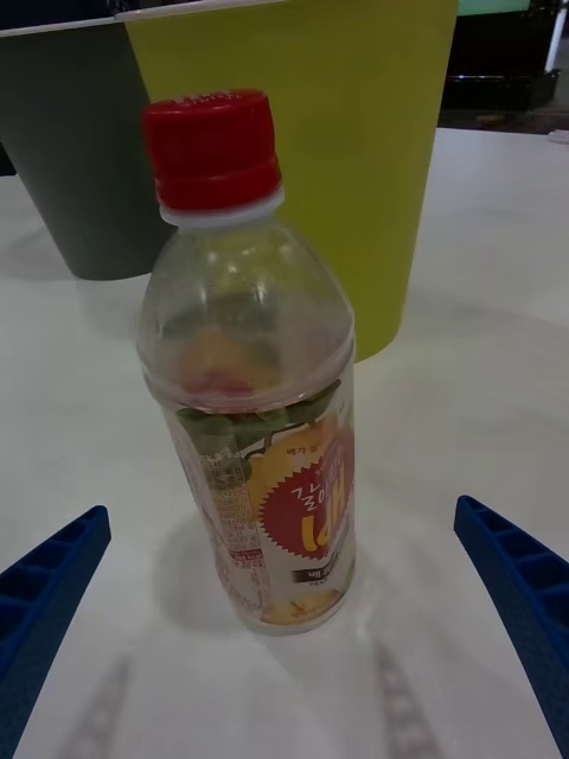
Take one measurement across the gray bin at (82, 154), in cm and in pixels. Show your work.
Physical span: about 22.6 cm
Edges: (58, 32), (104, 280)
Span in pixels = sqrt((104 - 58)^2 + (280 - 32)^2) = 252 px
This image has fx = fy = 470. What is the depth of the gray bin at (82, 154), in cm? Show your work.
Depth = focal length * physical span / span in pixels = 470 * 22.6 / 252 = 42.2 cm
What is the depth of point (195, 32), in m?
0.213
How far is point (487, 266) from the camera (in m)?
0.452
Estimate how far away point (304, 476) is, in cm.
14.5
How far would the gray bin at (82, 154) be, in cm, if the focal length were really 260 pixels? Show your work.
Depth = focal length * physical span / span in pixels = 260 * 22.6 / 252 = 23.3 cm
